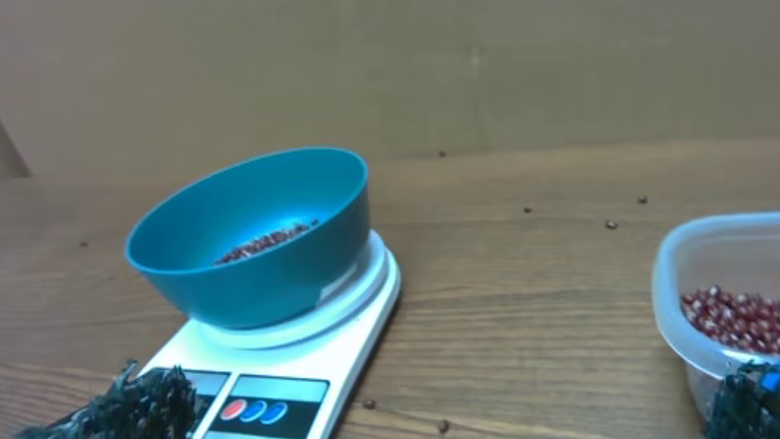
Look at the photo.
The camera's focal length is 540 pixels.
The distance from the fingertips to the bowl located at (289, 188) is 0.384 metres.
Centering the tool tip on the scale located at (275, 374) calls for a sideways translation of 0.115 metres to the left.
Counting only the direction the gripper points, the scale is ahead of the jaw tips by 0.187 metres.
